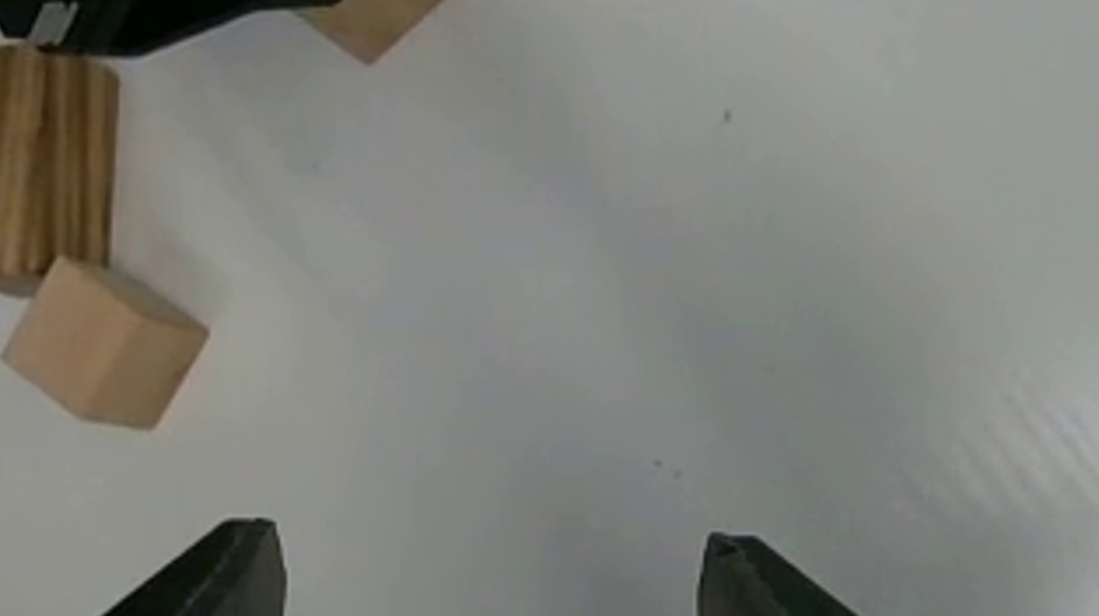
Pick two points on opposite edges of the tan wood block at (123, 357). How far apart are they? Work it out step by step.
Physical size: about 4.0 cm
Opposite edges: (34, 304), (178, 391)
Apparent size = sqrt((178 - 34)^2 + (391 - 304)^2) = 168 px
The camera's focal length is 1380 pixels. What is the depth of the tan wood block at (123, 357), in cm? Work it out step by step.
Distance from the camera = focal length * physical size / apparent size = 1380 * 4.0 / 168 = 32.9 cm
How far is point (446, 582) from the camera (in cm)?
31.5
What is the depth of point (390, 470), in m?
0.324
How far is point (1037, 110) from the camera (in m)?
0.285
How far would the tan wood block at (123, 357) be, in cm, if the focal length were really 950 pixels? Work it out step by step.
Distance from the camera = focal length * physical size / apparent size = 950 * 4.0 / 168 = 22.6 cm
